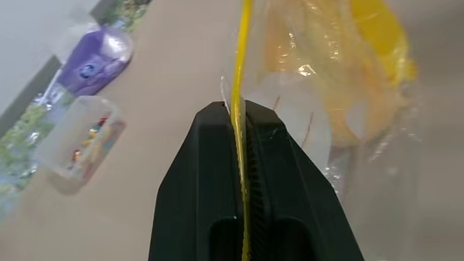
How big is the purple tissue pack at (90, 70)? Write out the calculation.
Physical size ≈ 13.6 cm
Edge pixels: (74, 95), (118, 29)
Apparent size = √((118 - 74)² + (95 - 29)²) = 79 px
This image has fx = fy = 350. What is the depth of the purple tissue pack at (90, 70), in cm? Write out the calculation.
Distance from the camera = focal length · physical size / apparent size = 350 · 13.6 / 79 = 60.3 cm
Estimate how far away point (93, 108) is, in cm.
45.3
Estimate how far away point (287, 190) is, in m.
0.062
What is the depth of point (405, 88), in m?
0.180
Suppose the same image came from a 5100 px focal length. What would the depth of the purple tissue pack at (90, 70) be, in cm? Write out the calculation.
Distance from the camera = focal length · physical size / apparent size = 5100 · 13.6 / 79 = 878.0 cm
